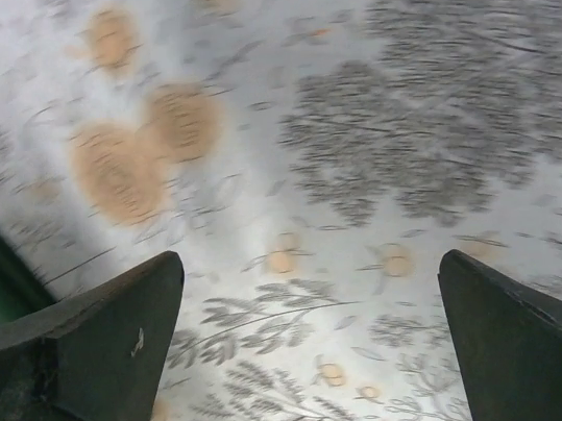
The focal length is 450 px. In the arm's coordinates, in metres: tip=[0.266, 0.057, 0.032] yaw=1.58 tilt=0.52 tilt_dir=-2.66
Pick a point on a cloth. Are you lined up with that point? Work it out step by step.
Cloth: pixel (310, 117)
Where the gripper would land: (330, 223)
Error right in the image ≈ -0.007 m
Error up in the image ≈ 0.042 m
Image right, in the arm's axes = (cos(yaw), sin(yaw)) = (cos(1.58), sin(1.58)) = (-0.009, 1.000)
Image up, in the arm's axes = (-sin(yaw), cos(yaw)) = (-1.000, -0.009)
Move = error right × image right + error up × image up = -0.007 × (-0.009, 1.000) + 0.042 × (-1.000, -0.009) = (-0.042, -0.007) m
Target = tip + move = (0.266, 0.057) + (-0.042, -0.007) = (0.224, 0.050) m
Length of the move = √((-0.042)² + (-0.007)²) = 0.043 m
Lined up (within 0.02 m)? 0.043 ≥ 0.02, so no
